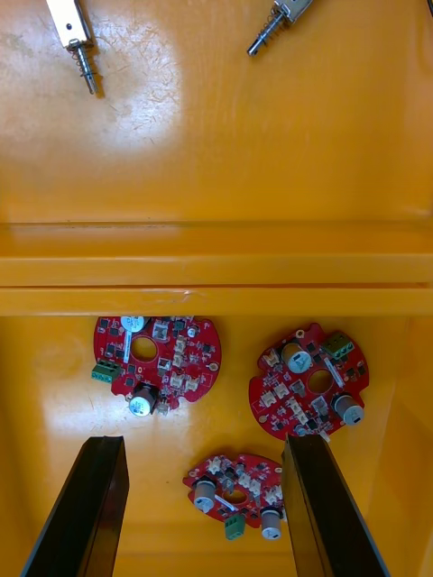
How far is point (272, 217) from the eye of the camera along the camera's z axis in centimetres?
22.5

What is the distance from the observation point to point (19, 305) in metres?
0.17

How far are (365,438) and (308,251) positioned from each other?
0.20m

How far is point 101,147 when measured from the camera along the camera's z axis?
0.21m

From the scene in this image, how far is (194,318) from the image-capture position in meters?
0.24

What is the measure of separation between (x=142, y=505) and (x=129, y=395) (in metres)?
0.12

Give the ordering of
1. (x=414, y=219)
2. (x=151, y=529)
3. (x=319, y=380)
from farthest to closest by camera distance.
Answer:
(x=151, y=529), (x=319, y=380), (x=414, y=219)

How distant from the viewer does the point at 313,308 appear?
177 millimetres

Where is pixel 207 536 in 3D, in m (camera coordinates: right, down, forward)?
(0.000, 0.234, 0.319)

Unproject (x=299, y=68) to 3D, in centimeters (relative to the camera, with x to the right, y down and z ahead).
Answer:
(5.2, -12.0, 19.9)

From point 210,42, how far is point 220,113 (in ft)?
0.12

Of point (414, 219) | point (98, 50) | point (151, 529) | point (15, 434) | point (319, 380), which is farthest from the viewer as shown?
point (151, 529)

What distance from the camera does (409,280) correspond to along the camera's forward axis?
17.2 centimetres

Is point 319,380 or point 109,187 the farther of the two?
point 319,380

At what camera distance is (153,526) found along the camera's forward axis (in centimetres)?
31.4

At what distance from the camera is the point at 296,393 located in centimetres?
25.4

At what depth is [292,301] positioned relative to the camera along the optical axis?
0.576 feet

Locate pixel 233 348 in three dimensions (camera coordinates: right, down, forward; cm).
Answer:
(1.8, 4.9, 25.4)

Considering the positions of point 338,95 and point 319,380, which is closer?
point 338,95

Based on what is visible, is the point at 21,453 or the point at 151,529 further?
the point at 151,529

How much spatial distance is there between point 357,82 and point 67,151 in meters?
0.17

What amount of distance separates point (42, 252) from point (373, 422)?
269 mm

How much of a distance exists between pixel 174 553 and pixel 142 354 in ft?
0.70
